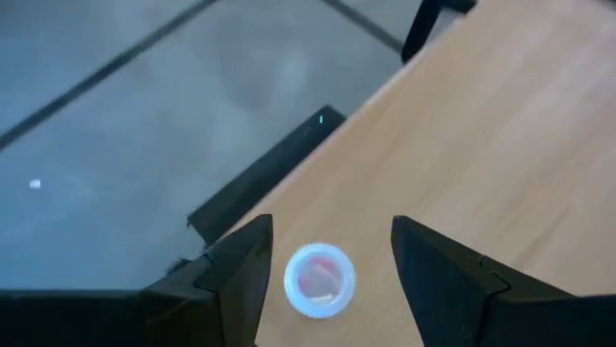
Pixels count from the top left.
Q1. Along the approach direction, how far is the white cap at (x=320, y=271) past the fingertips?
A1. 6.8 centimetres

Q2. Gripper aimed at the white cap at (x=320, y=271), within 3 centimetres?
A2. Nope

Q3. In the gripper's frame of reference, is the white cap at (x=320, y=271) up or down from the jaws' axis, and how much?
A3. Down: 6.9 centimetres

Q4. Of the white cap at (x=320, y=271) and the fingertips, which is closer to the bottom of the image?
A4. The white cap at (x=320, y=271)

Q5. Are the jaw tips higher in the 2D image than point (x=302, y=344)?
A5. Yep

